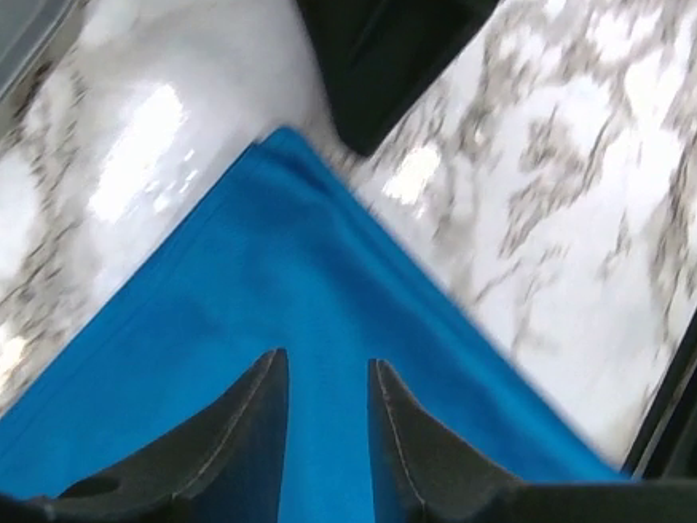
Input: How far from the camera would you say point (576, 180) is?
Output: The camera is 0.299 meters from point (576, 180).
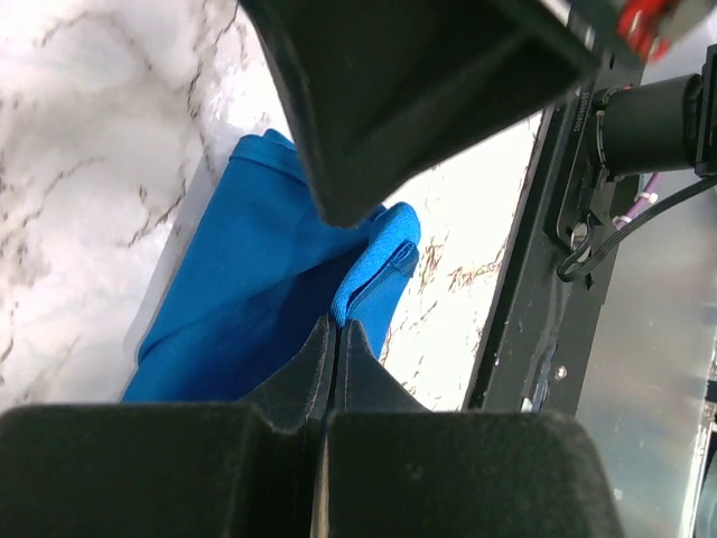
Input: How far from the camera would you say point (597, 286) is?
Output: The camera is 0.357 meters from point (597, 286).
